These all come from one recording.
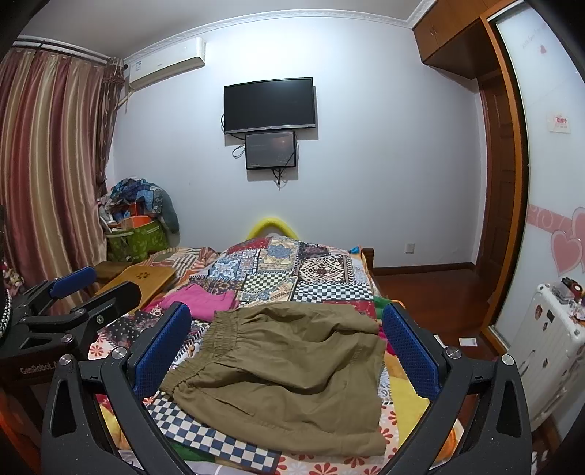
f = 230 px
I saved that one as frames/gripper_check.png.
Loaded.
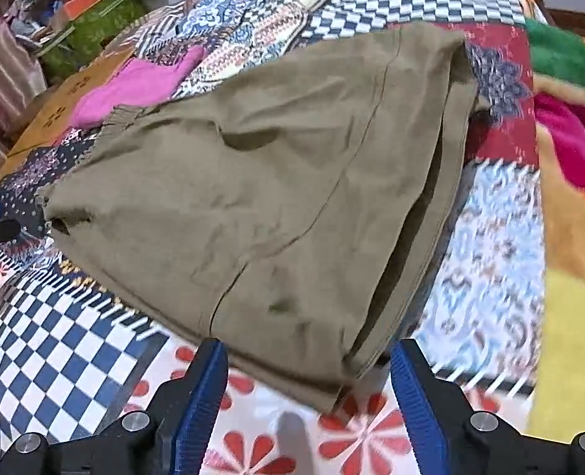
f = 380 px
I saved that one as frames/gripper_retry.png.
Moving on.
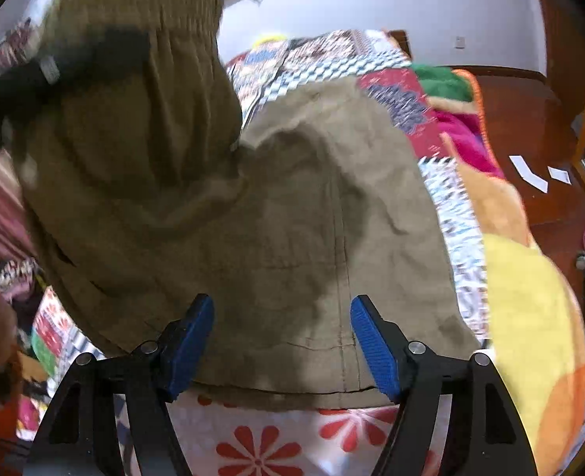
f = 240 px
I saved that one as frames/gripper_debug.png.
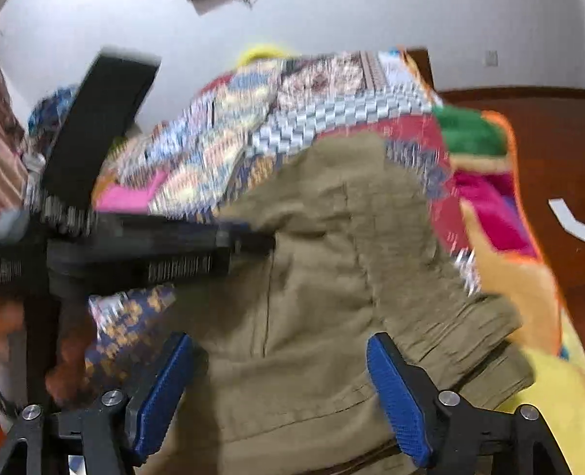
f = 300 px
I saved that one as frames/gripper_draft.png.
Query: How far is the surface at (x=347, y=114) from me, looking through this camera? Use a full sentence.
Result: From the lens, the surface at (x=347, y=114) is about 0.39 metres away.
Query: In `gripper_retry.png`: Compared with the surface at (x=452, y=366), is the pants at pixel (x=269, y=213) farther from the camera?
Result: Yes
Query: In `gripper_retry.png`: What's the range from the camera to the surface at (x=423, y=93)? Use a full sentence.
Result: The range from the camera to the surface at (x=423, y=93) is 0.23 metres.
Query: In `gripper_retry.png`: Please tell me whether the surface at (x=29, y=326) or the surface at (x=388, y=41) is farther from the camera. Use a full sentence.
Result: Of the surface at (x=29, y=326) and the surface at (x=388, y=41), the more distant from the viewpoint is the surface at (x=388, y=41).
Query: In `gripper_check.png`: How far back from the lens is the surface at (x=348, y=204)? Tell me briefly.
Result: The surface at (x=348, y=204) sits 1.77 metres from the camera.
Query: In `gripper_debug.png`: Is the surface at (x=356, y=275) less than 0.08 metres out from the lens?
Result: No
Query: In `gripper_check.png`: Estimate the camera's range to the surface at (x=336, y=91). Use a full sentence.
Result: The surface at (x=336, y=91) lies at roughly 1.48 metres from the camera.
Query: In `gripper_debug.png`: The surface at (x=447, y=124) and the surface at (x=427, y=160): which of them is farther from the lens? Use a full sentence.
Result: When the surface at (x=447, y=124) and the surface at (x=427, y=160) are compared by camera distance, the farther is the surface at (x=447, y=124).
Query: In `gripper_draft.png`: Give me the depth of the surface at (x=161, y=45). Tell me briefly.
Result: The surface at (x=161, y=45) is at a depth of 1.29 metres.
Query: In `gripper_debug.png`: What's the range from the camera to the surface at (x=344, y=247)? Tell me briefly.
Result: The camera depth at the surface at (x=344, y=247) is 0.14 metres.
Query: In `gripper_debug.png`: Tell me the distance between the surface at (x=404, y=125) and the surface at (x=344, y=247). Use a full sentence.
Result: The segment joining the surface at (x=404, y=125) and the surface at (x=344, y=247) has a length of 0.19 metres.
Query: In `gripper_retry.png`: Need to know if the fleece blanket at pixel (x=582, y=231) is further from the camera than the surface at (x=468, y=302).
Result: Yes
